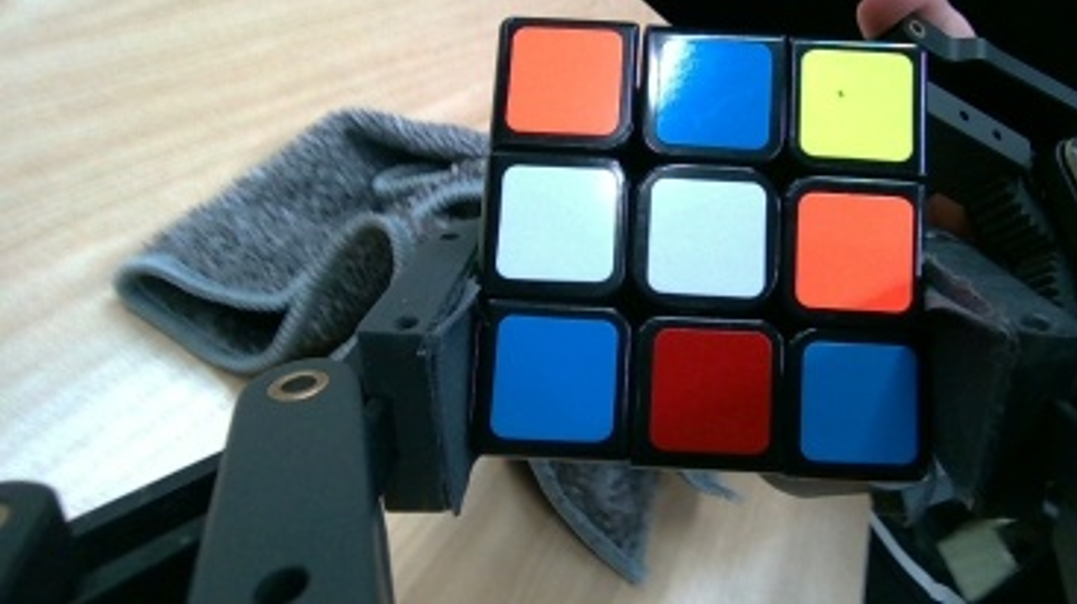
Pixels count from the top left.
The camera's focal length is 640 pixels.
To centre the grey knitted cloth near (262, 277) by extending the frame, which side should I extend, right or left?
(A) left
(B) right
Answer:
(A) left
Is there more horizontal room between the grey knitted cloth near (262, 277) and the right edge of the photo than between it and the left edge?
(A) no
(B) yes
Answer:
(B) yes
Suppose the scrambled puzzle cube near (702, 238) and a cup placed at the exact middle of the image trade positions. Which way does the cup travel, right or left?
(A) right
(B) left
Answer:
(A) right
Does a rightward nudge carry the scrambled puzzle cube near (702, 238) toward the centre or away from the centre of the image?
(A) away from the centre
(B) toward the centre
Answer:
(A) away from the centre
